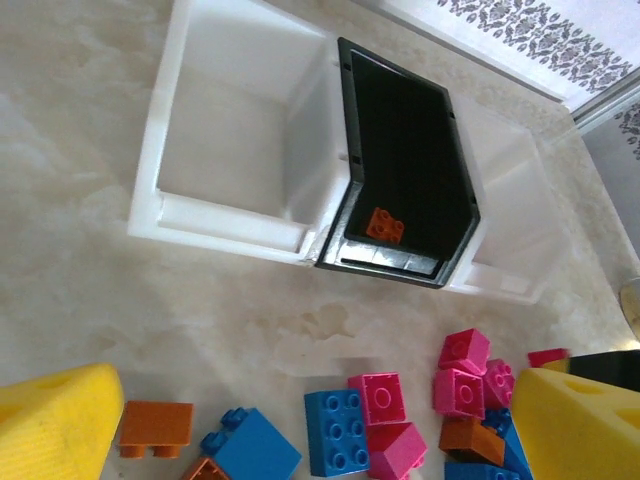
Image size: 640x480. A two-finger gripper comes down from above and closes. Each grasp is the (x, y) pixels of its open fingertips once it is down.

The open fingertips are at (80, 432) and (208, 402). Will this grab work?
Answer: Yes

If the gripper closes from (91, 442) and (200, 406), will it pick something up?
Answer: Yes

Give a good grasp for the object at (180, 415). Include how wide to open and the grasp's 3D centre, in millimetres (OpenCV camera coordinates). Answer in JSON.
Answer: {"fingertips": [[66, 464], [218, 397]], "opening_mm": 76, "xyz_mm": [-85, 96, 204]}

